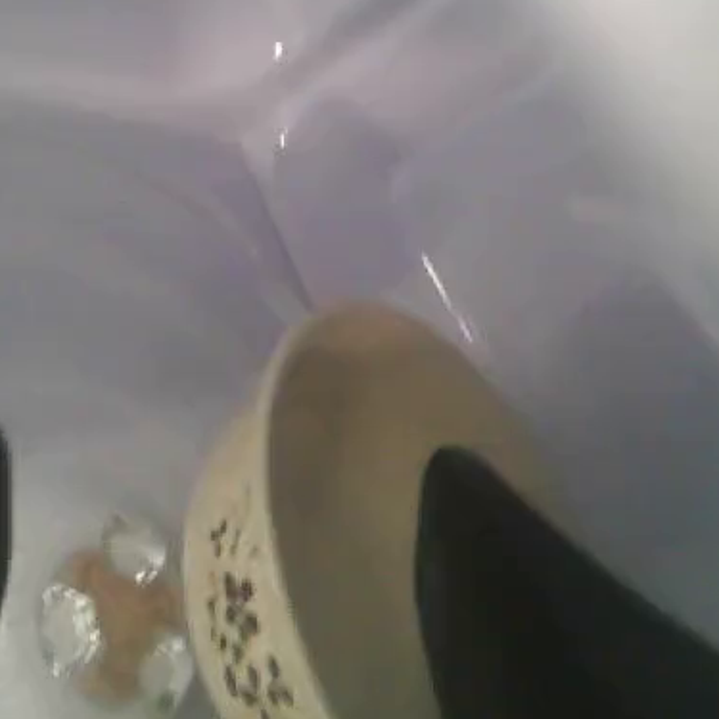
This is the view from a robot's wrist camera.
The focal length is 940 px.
How big is the gap between the gripper tips and the bowl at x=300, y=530?
Distance from the claw tips to the bowl is estimated at 13cm.
